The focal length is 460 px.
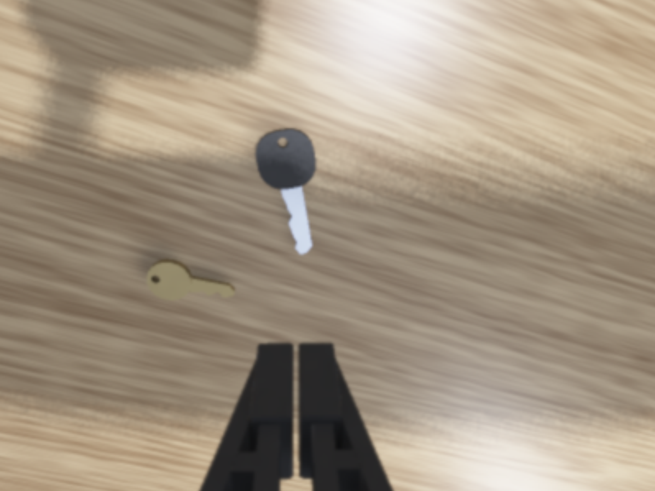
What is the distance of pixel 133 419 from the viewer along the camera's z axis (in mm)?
245

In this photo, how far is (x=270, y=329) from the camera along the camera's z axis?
0.735 ft

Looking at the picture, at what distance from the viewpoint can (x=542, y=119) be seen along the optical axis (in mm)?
188

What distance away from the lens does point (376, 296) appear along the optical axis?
21.9 cm

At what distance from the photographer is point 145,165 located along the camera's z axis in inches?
7.32

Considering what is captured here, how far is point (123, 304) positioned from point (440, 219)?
0.497 feet

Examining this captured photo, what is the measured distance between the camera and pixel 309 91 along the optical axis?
178 millimetres

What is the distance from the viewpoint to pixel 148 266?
206 millimetres

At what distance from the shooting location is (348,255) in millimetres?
209

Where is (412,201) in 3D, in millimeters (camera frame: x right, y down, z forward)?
(37, -19, 200)

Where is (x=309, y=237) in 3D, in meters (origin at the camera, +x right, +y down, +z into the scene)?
(-0.008, -0.003, 0.200)
